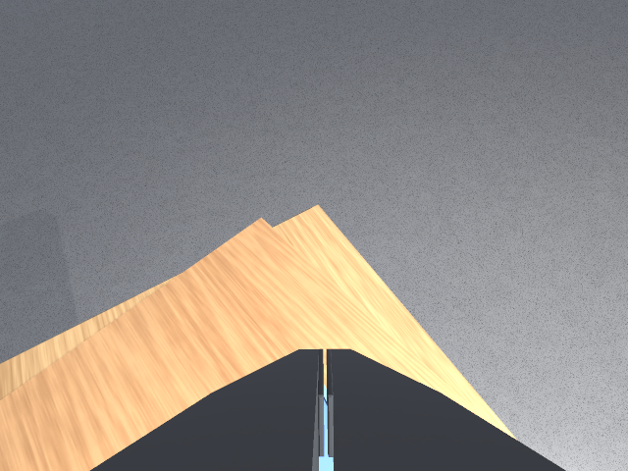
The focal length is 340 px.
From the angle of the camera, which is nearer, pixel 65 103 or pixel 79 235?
pixel 79 235

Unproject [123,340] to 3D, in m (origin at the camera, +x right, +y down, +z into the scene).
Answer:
(-0.220, 0.121, 0.394)

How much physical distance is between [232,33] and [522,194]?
1.99 m

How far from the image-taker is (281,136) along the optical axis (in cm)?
158.8

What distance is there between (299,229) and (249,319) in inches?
5.62

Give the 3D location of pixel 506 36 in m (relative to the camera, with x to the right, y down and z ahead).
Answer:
(1.142, -1.177, 2.031)

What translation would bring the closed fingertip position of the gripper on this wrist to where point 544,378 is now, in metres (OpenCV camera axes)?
(0.620, 0.345, 0.823)

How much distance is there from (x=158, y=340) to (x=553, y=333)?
3.537 ft

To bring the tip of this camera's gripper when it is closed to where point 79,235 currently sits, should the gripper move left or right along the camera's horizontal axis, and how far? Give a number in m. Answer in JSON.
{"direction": "left", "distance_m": 0.894}

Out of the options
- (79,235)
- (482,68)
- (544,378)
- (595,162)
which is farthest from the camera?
(482,68)

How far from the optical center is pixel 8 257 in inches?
49.53

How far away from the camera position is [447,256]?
1.17 m

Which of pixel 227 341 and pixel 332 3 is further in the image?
pixel 332 3

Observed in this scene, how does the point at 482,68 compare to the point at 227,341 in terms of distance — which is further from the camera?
the point at 482,68

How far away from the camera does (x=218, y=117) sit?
5.587ft

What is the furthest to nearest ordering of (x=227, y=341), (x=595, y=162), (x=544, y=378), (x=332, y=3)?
(x=332, y=3)
(x=595, y=162)
(x=544, y=378)
(x=227, y=341)

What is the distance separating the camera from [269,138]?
5.198 feet

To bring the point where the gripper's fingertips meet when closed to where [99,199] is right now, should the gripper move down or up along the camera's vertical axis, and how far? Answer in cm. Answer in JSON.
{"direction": "up", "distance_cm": 18.9}

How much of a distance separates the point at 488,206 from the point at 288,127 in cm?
93.8

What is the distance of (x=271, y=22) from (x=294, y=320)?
8.085 ft

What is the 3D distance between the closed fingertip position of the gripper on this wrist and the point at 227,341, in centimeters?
31.0

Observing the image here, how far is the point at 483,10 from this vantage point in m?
2.25

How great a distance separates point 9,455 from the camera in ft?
1.09

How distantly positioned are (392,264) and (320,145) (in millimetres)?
670

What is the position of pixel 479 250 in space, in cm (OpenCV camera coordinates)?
(56.7, 5.2, 117.4)

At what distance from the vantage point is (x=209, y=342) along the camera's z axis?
1.272 feet

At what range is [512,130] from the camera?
5.036ft
